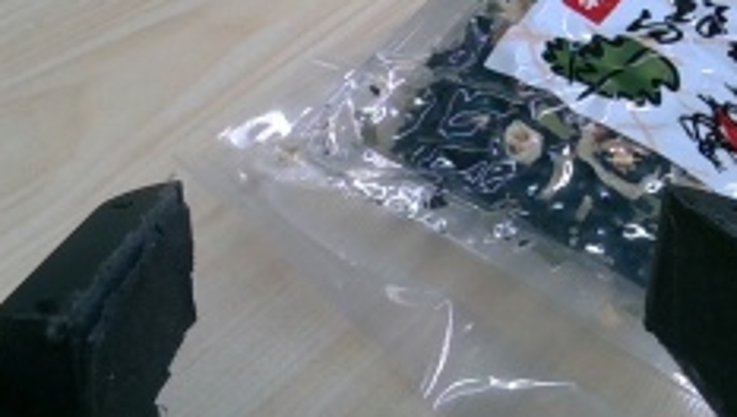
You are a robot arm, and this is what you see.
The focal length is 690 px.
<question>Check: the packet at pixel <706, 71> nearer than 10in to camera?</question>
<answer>Yes.</answer>
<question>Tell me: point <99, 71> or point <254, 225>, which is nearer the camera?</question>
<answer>point <254, 225></answer>
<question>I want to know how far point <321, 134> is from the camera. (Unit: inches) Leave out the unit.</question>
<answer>7.7</answer>
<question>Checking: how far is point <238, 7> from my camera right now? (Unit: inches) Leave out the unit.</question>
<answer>8.8</answer>
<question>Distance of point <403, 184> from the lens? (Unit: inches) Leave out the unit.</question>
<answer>7.1</answer>
